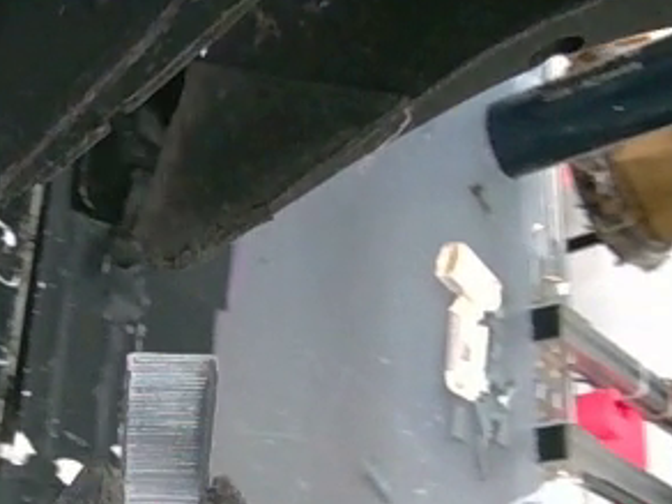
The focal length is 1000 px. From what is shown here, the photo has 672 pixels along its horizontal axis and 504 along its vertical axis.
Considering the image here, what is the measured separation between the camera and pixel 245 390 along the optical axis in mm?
556

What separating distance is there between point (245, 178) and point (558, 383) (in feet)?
2.418

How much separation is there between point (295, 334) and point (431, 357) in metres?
0.157

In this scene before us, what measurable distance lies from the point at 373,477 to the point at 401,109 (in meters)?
0.489

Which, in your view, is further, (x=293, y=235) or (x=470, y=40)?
(x=293, y=235)

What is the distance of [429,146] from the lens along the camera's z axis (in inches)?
32.04

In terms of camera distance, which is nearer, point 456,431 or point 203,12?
point 203,12

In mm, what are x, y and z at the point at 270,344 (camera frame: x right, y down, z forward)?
(-39, 54, 585)

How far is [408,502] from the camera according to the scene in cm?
66.0

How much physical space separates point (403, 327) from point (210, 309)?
0.203 m

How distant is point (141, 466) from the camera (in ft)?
0.441

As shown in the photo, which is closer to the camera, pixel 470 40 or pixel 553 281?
pixel 470 40

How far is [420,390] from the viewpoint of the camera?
0.709m

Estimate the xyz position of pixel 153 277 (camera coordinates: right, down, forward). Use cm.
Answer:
(-9.6, 1.3, 51.8)

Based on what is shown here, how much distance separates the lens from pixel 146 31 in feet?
0.423

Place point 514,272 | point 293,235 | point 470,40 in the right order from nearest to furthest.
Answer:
point 470,40 → point 293,235 → point 514,272

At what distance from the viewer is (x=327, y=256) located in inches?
25.93

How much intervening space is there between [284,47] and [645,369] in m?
0.902

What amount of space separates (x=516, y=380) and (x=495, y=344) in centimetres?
3.7

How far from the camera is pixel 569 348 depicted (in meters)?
0.896

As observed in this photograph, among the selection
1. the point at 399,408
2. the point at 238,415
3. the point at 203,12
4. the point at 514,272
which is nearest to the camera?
the point at 203,12

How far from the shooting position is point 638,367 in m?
1.008

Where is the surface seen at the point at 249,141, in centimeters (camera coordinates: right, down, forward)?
(-1.6, -2.0, 18.4)
